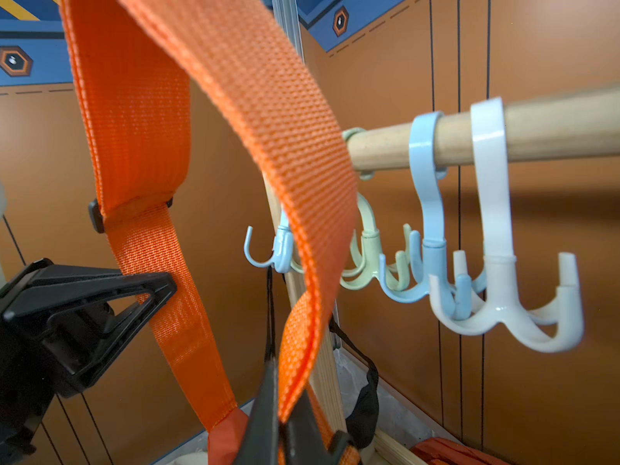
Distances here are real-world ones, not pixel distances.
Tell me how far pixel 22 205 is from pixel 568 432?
91.2 cm

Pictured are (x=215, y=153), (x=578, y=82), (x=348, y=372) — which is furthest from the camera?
(x=348, y=372)

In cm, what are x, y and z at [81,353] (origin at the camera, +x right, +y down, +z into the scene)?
(-14.3, 7.1, 14.9)

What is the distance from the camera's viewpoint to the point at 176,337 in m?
0.178

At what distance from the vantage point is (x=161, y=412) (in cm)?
59.6

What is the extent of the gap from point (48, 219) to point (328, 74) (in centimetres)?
61.9

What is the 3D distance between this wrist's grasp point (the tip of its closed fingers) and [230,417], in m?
0.095

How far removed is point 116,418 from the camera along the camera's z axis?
542 mm

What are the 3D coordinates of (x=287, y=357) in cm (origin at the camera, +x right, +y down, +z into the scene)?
(-0.8, 3.6, 8.2)

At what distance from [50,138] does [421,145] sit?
0.584 meters

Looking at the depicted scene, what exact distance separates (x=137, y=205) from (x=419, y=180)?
0.183 m

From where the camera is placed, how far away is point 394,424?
0.600 m

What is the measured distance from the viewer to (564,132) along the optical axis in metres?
0.131

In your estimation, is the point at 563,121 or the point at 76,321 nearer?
the point at 563,121

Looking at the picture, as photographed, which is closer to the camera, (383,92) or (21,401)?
(21,401)

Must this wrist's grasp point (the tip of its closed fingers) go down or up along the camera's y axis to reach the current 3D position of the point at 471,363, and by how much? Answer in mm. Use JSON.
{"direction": "down", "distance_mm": 169}

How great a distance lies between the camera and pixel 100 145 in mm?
114

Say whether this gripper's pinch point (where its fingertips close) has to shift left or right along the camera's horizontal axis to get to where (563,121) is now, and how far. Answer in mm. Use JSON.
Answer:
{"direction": "right", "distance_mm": 123}

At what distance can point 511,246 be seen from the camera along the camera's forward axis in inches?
6.39

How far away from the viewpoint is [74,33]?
0.281ft

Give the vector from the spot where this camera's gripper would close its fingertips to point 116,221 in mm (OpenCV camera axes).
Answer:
(-112, -55, 55)

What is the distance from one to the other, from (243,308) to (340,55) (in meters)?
0.597

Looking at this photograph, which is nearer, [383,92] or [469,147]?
[469,147]

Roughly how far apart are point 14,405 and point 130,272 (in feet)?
0.263

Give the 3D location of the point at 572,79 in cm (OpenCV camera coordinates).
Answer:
(27.7, -15.2, 30.8)

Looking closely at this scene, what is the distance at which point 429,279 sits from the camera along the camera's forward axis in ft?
0.662

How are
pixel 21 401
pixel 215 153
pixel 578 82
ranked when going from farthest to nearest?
pixel 215 153 → pixel 578 82 → pixel 21 401
